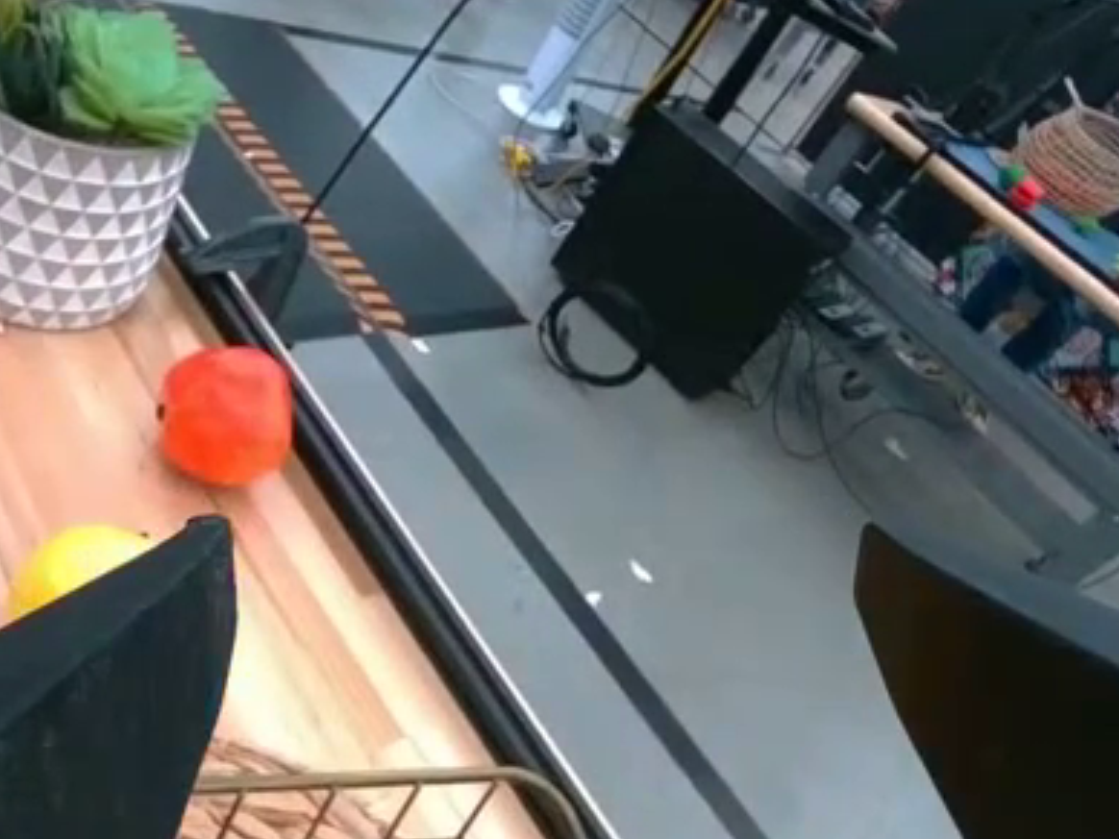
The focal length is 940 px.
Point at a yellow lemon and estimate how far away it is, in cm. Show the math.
Position in the image: (87, 549)
Endpoints: (11, 590), (123, 531)
Span in the image = √((123 − 11)² + (590 − 531)²) = 127 px
True span ≈ 4.9 cm
Depth = focal length × true span ÷ span in the image = 940 × 4.9 ÷ 127 = 36.3 cm
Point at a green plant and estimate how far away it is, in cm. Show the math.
Position in the image: (139, 96)
Endpoints: (64, 72), (213, 82)
Span in the image = √((213 − 64)² + (82 − 72)²) = 149 px
True span ≈ 7.9 cm
Depth = focal length × true span ÷ span in the image = 940 × 7.9 ÷ 149 = 49.8 cm
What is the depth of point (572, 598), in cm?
176.4
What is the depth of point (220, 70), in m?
2.60
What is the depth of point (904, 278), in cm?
243.7
